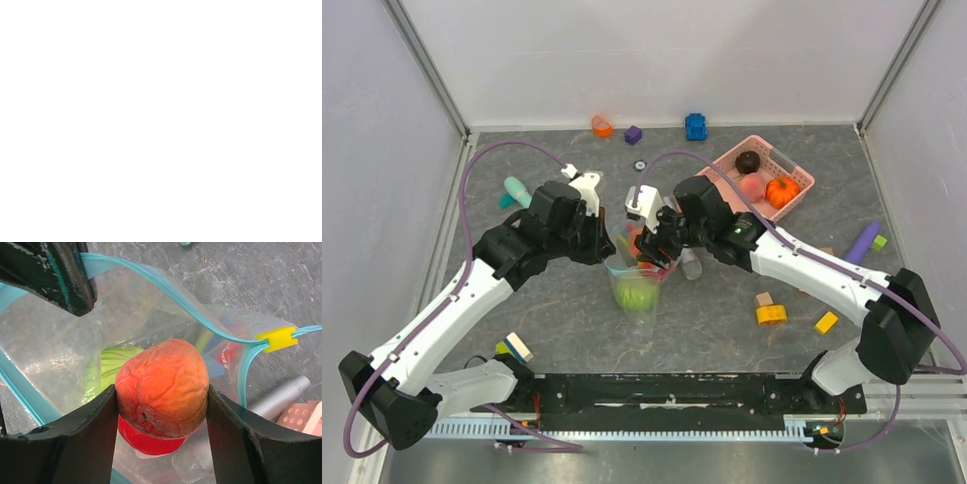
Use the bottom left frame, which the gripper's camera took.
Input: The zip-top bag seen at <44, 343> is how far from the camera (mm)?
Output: approx. 321mm
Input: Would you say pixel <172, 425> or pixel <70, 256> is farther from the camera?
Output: pixel <172, 425>
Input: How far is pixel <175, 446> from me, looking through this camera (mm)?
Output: approx. 194mm
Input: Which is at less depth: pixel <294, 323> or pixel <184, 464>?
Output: pixel <184, 464>
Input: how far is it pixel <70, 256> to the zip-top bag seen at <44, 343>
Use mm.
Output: approx. 273mm
